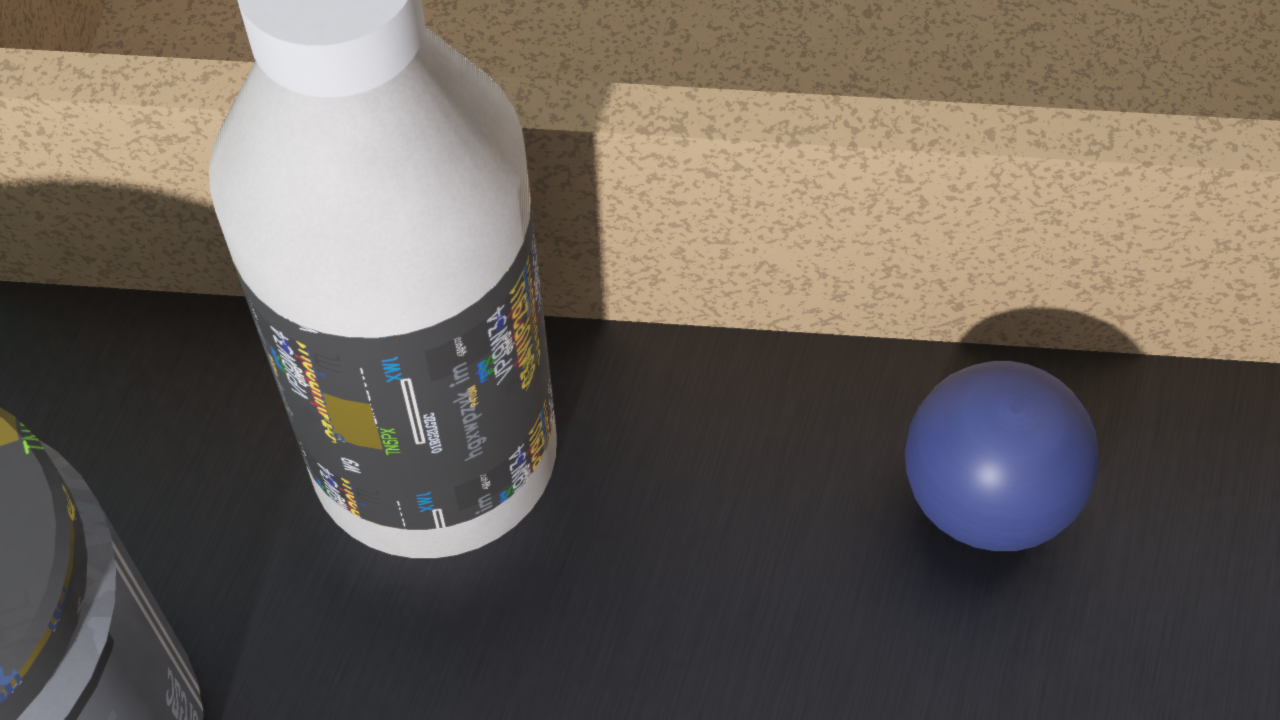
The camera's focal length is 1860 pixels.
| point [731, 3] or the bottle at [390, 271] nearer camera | The bottle at [390, 271] |
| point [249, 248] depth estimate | 338 mm |
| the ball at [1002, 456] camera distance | 397 mm |
